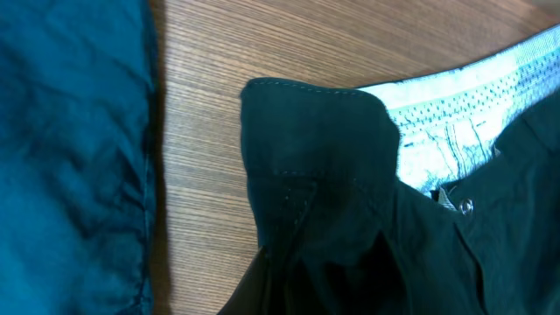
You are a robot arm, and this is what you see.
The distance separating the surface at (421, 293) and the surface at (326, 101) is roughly 0.166 meters.
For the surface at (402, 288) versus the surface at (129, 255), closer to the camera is the surface at (129, 255).
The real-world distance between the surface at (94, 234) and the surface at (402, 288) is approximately 0.211 meters.
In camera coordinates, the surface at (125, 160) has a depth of 0.160 meters.
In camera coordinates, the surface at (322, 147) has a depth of 0.209 meters.
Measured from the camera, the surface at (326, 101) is 0.211 meters away.
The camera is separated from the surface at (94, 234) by 0.138 meters.
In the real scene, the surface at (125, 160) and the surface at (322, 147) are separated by 0.128 meters, point to point.
